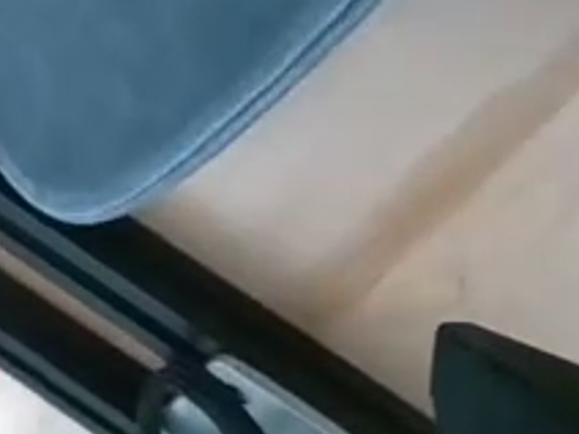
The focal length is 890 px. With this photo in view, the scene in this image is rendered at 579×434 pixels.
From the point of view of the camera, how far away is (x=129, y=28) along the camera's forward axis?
0.181 meters

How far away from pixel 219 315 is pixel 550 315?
0.080m

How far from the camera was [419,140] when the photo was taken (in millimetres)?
205

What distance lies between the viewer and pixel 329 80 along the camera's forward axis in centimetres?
20.3

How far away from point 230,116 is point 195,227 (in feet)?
0.253

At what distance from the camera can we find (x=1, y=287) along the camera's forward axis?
0.262 m

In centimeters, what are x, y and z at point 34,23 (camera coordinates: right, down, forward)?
(-5.8, -4.4, 19.4)

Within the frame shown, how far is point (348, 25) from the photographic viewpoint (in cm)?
15.2

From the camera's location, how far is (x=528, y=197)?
206 millimetres

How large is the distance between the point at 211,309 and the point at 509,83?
0.317ft

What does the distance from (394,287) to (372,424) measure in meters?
0.038

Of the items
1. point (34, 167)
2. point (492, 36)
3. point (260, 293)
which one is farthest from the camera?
point (260, 293)

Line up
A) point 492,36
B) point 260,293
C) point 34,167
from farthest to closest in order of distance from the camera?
point 260,293, point 34,167, point 492,36

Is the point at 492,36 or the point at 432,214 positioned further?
the point at 432,214

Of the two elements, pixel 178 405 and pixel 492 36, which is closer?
pixel 492 36

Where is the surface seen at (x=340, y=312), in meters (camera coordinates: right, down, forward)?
(0.012, 0.025, 0.245)

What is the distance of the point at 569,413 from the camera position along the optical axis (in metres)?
0.087

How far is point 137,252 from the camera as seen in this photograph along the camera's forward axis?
24.1 centimetres

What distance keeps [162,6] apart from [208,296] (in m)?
0.093

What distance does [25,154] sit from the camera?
0.689 feet

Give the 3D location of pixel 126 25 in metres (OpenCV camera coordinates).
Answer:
(-0.034, -0.040, 0.181)

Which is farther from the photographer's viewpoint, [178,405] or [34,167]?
[178,405]

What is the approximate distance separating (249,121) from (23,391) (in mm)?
173
